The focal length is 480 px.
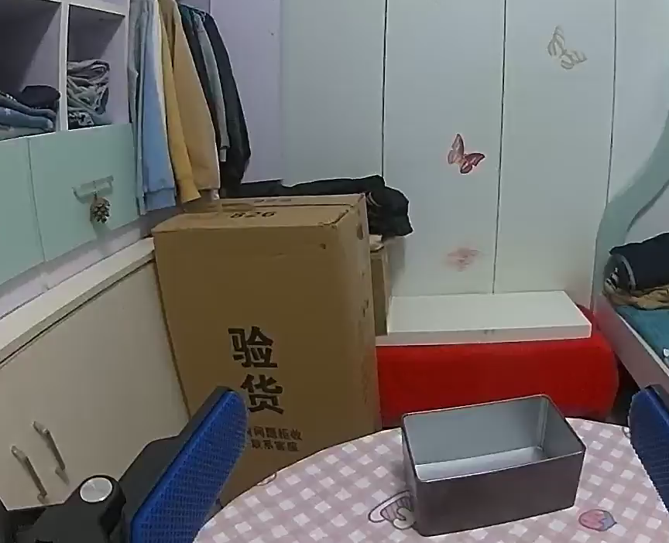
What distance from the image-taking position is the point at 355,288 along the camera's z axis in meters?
1.054

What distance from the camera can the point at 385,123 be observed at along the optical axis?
5.104 feet

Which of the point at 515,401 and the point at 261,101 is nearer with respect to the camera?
the point at 515,401

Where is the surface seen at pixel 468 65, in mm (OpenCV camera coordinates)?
(422, -688, 1442)

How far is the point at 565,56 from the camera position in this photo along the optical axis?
1362mm

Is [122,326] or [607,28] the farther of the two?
[607,28]

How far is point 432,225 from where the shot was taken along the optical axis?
5.378 feet

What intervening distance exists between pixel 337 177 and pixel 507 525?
4.612ft

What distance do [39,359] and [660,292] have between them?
5.358ft

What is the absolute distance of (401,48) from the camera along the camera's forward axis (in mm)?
1466

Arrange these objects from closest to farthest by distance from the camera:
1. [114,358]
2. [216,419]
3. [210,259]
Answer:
[216,419]
[114,358]
[210,259]

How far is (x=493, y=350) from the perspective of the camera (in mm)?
1362

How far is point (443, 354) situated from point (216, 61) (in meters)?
1.129

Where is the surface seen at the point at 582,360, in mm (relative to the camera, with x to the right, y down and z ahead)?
(753, 285, 1318)

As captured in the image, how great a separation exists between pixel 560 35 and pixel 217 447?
167.9cm

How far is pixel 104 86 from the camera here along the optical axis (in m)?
1.046

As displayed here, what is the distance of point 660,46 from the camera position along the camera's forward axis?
4.140 ft

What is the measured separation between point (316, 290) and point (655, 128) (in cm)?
133.3

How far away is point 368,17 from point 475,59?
1.281 ft

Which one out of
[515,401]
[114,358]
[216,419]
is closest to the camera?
[216,419]

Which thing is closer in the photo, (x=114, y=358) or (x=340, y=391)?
(x=114, y=358)

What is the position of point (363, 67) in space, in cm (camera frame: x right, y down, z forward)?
(7.5, -68.1, 150.7)

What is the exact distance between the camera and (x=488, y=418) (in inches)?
16.68
